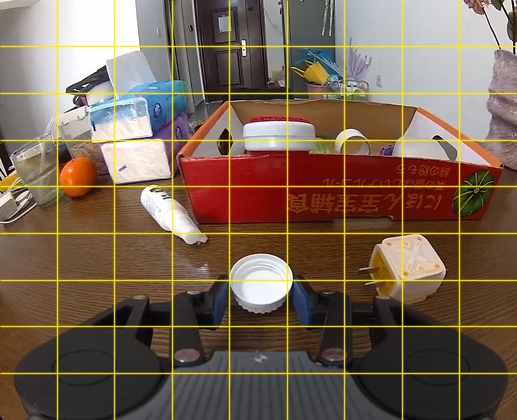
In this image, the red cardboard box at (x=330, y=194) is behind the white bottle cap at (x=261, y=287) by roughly 6 cm.
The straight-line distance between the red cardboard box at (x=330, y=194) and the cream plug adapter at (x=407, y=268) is 9 cm.
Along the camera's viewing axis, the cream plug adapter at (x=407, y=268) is 14 cm out.
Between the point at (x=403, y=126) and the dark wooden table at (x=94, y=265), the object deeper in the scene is the point at (x=403, y=126).
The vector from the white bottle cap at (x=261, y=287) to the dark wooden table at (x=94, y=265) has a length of 17 cm.
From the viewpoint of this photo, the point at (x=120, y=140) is 29 cm away.
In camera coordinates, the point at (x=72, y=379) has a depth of 4 cm.
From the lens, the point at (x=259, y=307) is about 14 cm away.
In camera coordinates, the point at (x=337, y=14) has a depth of 203 cm.
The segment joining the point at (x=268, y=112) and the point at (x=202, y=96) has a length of 444 cm.
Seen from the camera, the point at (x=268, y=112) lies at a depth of 39 cm.
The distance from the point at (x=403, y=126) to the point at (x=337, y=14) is 264 cm.
